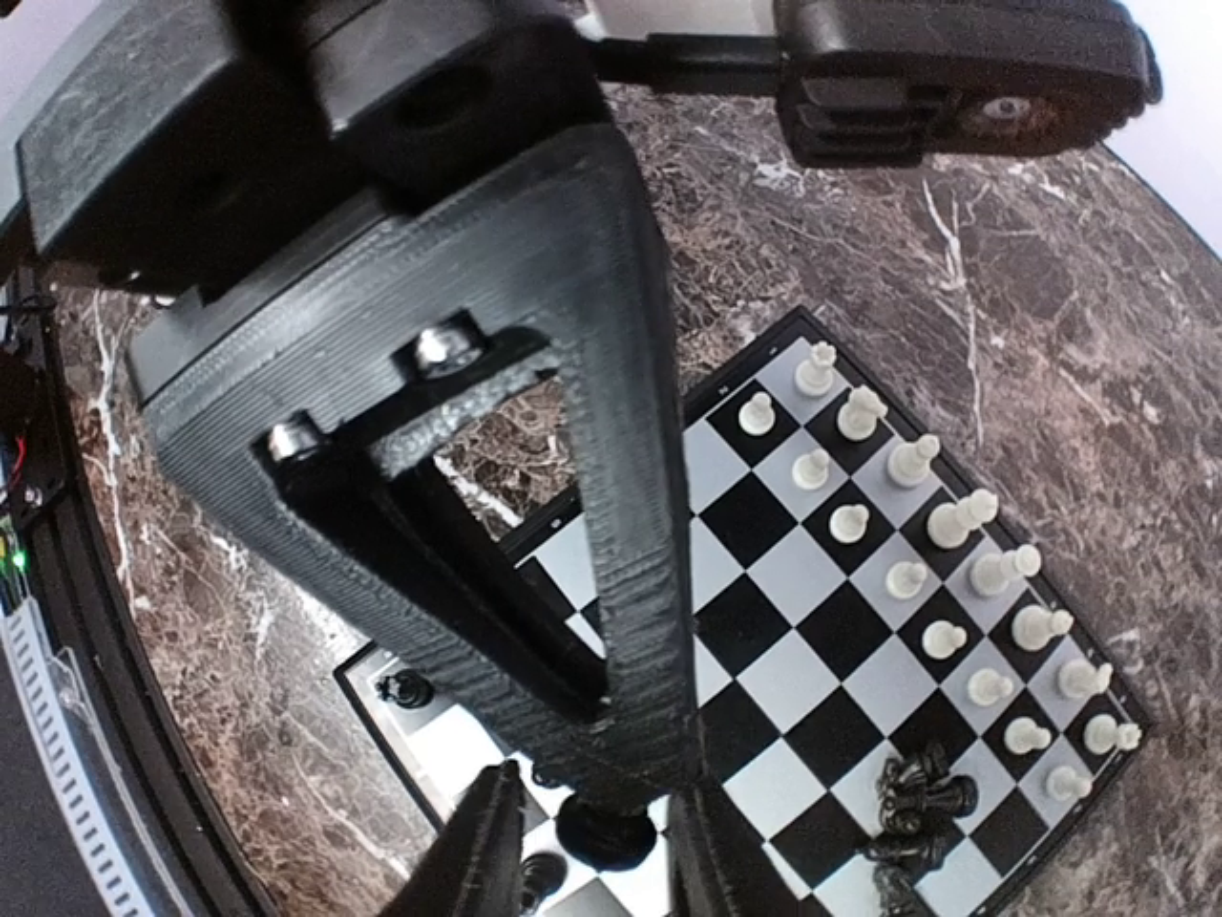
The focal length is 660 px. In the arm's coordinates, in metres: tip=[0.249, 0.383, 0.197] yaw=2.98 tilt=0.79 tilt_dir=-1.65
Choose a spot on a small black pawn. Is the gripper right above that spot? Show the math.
Small black pawn: pixel (405, 688)
Where the gripper would land: (595, 792)
Offset right in the picture ≈ -0.094 m
Offset up in the picture ≈ 0.014 m
Picture right, in the arm's axes = (cos(yaw), sin(yaw)) = (cos(2.98), sin(2.98)) = (-0.987, 0.161)
Picture up, in the arm's axes = (-sin(yaw), cos(yaw)) = (-0.161, -0.987)
Move = offset right · picture right + offset up · picture up = -0.094 · (-0.987, 0.161) + 0.014 · (-0.161, -0.987) = (0.091, -0.029) m
Goal = tip + move = (0.249, 0.383) + (0.091, -0.029) = (0.340, 0.354) m
Length of the move = √(0.091² + (-0.029)²) = 0.096 m
Lined up (within 0.02 m)? 0.096 ≥ 0.02, so no
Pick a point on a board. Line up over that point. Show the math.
Board: pixel (816, 682)
Where the gripper would land: (595, 792)
Offset right in the picture ≈ 0.076 m
Offset up in the picture ≈ 0.014 m
Picture right, in the arm's axes = (cos(yaw), sin(yaw)) = (cos(2.98), sin(2.98)) = (-0.987, 0.161)
Picture up, in the arm's axes = (-sin(yaw), cos(yaw)) = (-0.161, -0.987)
Move = offset right · picture right + offset up · picture up = 0.076 · (-0.987, 0.161) + 0.014 · (-0.161, -0.987) = (-0.077, -0.002) m
Goal = tip + move = (0.249, 0.383) + (-0.077, -0.002) = (0.172, 0.381) m
Length of the move = √((-0.077)² + (-0.002)²) = 0.077 m
Lined up already (within 0.02 m)? 0.077 ≥ 0.02, so no
